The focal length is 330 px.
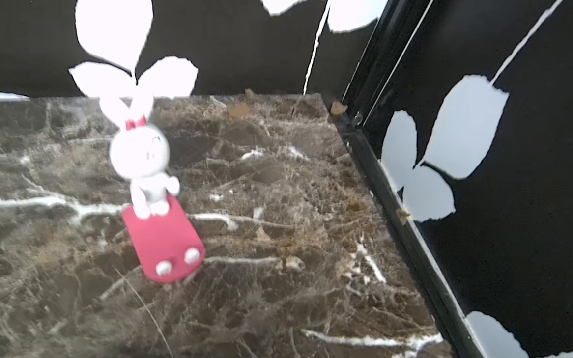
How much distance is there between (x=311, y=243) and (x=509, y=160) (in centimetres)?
18.0

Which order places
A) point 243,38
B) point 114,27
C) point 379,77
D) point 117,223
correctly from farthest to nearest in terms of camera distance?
point 379,77
point 243,38
point 114,27
point 117,223

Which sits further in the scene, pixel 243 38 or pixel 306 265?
pixel 243 38

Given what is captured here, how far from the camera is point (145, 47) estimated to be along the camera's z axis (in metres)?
0.358

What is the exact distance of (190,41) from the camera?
0.371 metres

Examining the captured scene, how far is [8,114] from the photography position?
0.304 m

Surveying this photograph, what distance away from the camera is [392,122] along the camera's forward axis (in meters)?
0.452

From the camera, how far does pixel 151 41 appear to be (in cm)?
35.6

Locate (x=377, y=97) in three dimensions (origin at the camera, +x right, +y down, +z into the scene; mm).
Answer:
(112, -93, 473)

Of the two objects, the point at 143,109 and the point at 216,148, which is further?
the point at 216,148

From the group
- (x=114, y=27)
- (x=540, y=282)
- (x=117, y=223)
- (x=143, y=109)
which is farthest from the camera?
(x=114, y=27)

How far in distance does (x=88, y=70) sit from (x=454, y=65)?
1.245 ft

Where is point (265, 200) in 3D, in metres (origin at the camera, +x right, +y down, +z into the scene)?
(-0.022, 0.021, 0.323)

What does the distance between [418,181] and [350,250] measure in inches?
5.82

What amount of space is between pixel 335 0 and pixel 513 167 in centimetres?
23.3

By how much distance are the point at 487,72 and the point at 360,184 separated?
0.452 feet

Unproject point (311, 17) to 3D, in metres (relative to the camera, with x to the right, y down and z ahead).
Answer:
(0.023, -0.162, 0.402)

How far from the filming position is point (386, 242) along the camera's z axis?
33.0cm

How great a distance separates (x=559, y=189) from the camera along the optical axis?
0.957ft

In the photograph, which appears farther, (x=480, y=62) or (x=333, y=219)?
(x=480, y=62)

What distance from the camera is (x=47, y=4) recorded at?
30.1 cm

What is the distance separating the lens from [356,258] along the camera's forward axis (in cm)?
30.8

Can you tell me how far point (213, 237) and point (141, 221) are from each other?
0.063 meters
